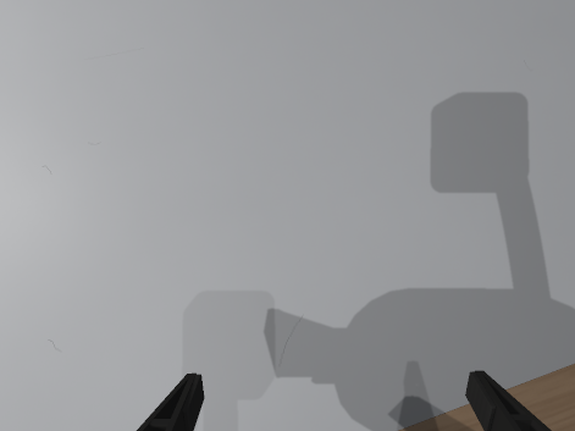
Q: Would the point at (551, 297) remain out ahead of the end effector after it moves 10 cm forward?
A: Nope
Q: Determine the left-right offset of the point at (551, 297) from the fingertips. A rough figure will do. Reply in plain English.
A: Estimate: 10 cm right.
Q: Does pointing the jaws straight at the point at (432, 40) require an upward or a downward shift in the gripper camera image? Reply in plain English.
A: Shift up, then it points at the point at (432, 40).
